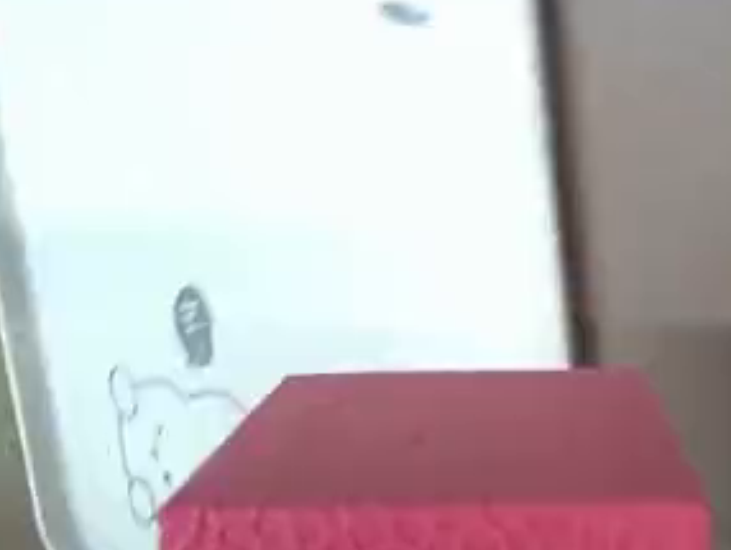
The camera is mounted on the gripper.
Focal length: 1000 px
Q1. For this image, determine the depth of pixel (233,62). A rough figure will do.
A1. It's 319 millimetres away.

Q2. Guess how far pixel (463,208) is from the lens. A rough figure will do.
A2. 285 millimetres from the camera.

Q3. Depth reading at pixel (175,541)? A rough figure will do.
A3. Estimated at 112 millimetres.

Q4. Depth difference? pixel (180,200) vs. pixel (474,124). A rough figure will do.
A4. 62 millimetres.

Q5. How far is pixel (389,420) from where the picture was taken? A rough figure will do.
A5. 142 millimetres from the camera.

